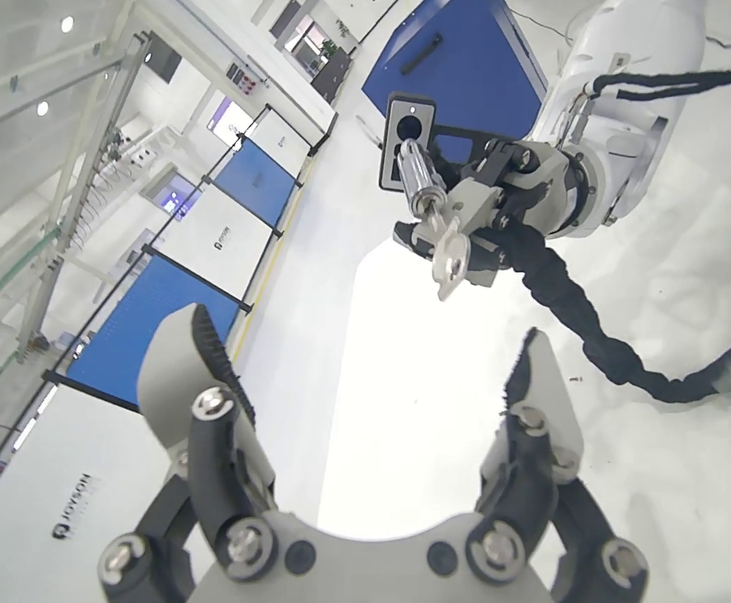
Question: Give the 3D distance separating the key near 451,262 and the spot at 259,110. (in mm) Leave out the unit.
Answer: 5935

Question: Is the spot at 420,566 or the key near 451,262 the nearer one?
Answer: spot at 420,566

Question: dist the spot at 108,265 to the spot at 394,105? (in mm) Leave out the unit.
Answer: 6393

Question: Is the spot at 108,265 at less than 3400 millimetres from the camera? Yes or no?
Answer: No

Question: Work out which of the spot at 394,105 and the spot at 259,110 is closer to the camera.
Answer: spot at 394,105

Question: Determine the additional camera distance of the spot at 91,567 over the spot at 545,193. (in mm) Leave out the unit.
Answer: 1622

